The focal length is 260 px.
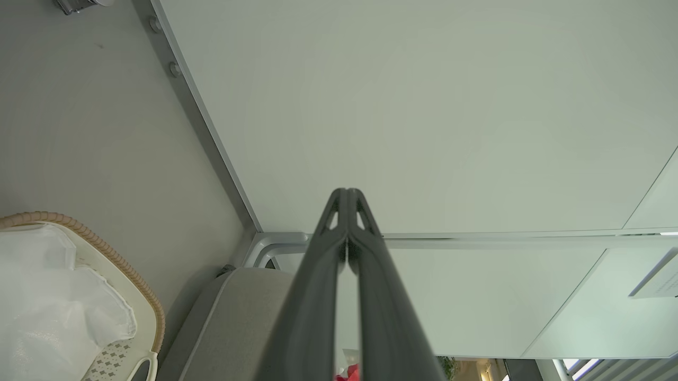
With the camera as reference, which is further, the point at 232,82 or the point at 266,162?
the point at 266,162

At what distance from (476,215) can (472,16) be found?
1.641 feet

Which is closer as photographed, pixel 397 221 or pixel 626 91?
pixel 626 91

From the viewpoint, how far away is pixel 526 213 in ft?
2.27

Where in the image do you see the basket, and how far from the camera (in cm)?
(143, 302), 38.4 cm

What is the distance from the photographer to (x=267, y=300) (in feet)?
1.97

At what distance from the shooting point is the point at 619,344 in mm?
1044

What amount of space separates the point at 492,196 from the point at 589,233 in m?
0.33

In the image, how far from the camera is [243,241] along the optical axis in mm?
912

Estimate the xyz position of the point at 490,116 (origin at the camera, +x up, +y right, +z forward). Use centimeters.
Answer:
(14.1, 32.5, 54.8)

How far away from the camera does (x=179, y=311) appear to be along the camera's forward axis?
614 mm

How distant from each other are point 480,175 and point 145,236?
782 mm

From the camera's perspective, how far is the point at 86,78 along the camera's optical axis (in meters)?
0.43

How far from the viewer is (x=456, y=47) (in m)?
0.48

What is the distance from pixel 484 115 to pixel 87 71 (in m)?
0.76

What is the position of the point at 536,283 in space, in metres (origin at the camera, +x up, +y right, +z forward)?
(-0.340, 0.663, 0.844)

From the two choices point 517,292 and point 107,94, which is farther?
point 517,292

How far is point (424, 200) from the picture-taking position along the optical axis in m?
0.72
